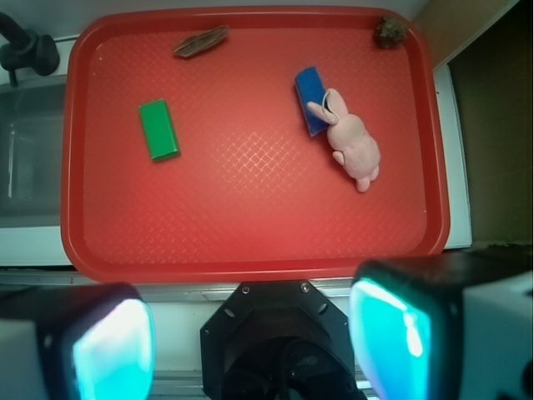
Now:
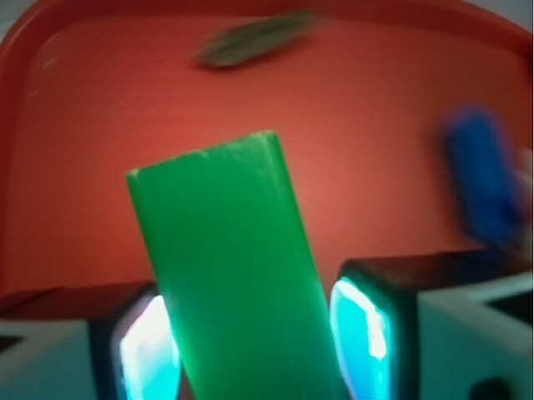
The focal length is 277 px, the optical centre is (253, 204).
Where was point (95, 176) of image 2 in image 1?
[126, 110]
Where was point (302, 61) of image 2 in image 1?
[224, 52]
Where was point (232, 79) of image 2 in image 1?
[190, 63]
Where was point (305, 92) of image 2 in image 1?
[225, 67]
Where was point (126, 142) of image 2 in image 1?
[140, 95]
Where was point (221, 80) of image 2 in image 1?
[185, 64]
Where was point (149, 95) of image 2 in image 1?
[151, 72]
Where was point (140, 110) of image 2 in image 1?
[147, 79]
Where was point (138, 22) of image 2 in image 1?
[144, 36]
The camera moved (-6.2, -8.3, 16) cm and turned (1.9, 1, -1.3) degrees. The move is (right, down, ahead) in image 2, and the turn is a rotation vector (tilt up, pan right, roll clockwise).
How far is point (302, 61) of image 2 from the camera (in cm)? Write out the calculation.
Match in image 1: (224, 52)
Lens distortion: small
With the camera's turn undone = (224, 52) rotated by (-1.9, -1, 1.3) degrees = (223, 63)
Parallax in x = 223 − 302 = -79 px
Pixels from centre = 223 − 253 = -30 px
Depth = (focal length × move right − pixels from centre × move ahead) / parallax = (277 × (-6.2) − (-30) × 16) / (-79) = (-1717.4 − (-480)) / (-79) = -1237.4 / (-79) = 15.7 cm
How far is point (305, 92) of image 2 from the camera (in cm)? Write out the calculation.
Match in image 1: (225, 67)
Lens distortion: small
With the camera's turn undone = (225, 67) rotated by (-1.9, -1, 1.3) degrees = (224, 77)
Parallax in x = 224 − 305 = -81 px
Pixels from centre = 224 − 253 = -29 px
Depth = (focal length × move right − pixels from centre × move ahead) / parallax = (277 × (-6.2) − (-29) × 16) / (-81) = (-1717.4 − (-464)) / (-81) = -1253.4 / (-81) = 15.5 cm
